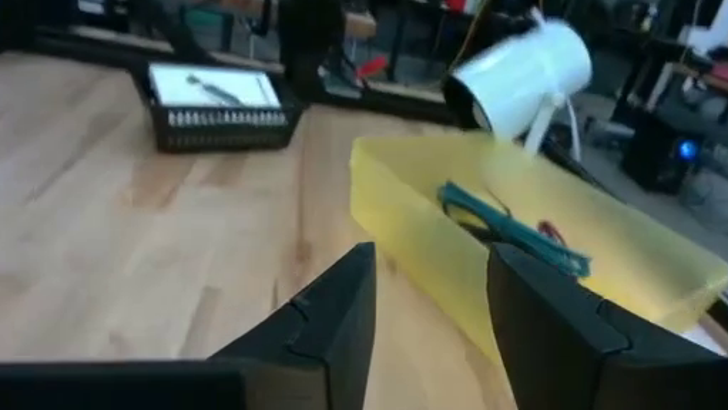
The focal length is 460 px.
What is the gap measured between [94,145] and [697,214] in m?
3.490

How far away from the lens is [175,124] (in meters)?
0.423

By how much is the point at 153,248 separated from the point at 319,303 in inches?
11.11

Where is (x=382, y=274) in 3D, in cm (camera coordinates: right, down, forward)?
(1.4, 5.1, 34.5)

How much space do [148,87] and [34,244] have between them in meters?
0.190

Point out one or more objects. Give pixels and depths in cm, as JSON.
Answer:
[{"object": "teal pen", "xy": [510, 228], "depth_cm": 39.7}]

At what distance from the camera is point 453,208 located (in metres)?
0.447

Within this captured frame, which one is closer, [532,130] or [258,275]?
[258,275]

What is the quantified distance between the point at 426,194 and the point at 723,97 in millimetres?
3708

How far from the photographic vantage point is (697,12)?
333.7cm

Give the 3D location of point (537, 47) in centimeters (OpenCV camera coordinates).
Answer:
(20.0, -18.0, 51.1)

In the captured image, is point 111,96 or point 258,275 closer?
point 258,275

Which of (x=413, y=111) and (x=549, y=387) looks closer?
(x=549, y=387)

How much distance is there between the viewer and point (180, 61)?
646 mm

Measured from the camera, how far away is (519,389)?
0.085 m

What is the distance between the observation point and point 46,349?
0.240m

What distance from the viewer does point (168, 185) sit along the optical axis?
0.398 metres

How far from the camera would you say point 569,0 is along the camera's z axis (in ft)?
13.566
